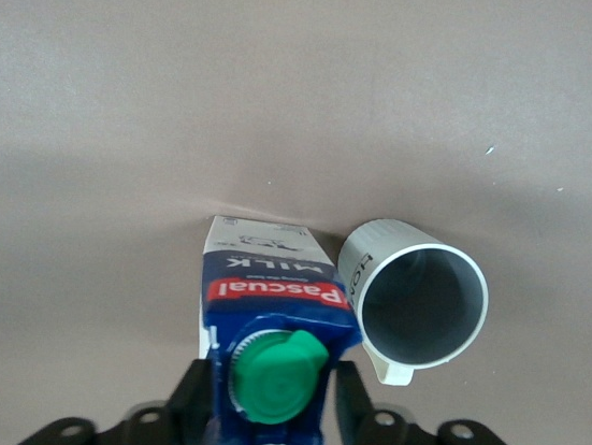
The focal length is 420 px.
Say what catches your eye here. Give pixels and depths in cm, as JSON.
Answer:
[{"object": "milk", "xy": [269, 312], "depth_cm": 14.8}]

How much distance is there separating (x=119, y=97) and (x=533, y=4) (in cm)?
31.4

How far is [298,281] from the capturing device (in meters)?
0.18

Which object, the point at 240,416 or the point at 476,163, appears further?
the point at 476,163

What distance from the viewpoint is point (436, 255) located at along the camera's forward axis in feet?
1.05

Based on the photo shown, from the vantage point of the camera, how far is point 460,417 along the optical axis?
0.38 meters

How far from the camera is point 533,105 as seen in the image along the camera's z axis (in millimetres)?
328

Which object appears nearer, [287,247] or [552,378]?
[287,247]

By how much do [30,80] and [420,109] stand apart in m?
0.29

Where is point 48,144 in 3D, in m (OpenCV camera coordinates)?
(-0.184, -0.058, 0.312)

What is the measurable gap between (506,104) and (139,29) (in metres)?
0.28

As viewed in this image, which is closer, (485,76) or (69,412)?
(485,76)

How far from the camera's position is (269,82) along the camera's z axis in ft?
1.03

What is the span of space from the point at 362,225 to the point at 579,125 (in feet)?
0.63

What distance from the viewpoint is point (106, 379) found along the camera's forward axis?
351mm

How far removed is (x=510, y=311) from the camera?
1.186ft

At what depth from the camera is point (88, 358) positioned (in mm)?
347

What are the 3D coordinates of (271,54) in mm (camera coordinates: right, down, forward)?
(-18, -123, 309)
